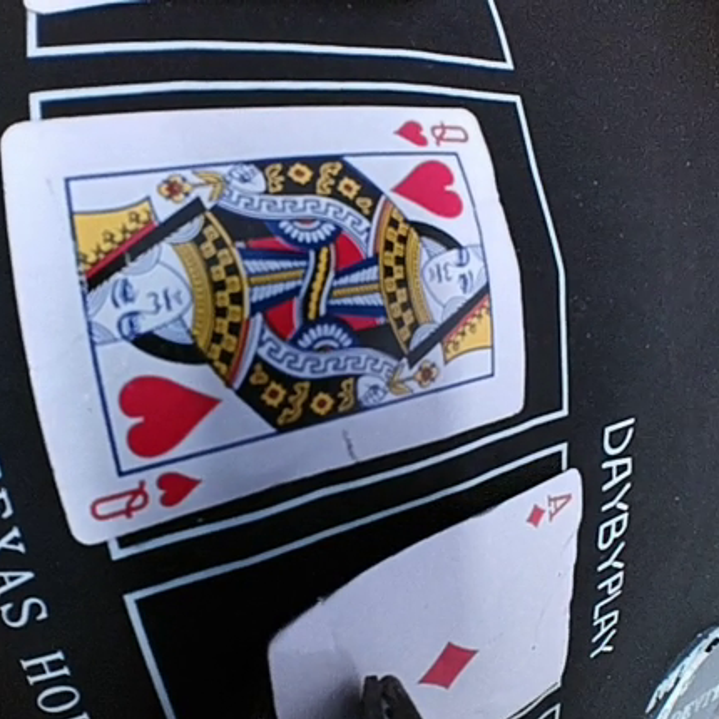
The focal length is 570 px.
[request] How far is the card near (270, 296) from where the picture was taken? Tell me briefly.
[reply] The camera is separated from the card near (270, 296) by 8.4 cm.
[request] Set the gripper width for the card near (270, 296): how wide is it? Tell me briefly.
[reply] From the image, the width of the card near (270, 296) is estimated at 6.0 cm.
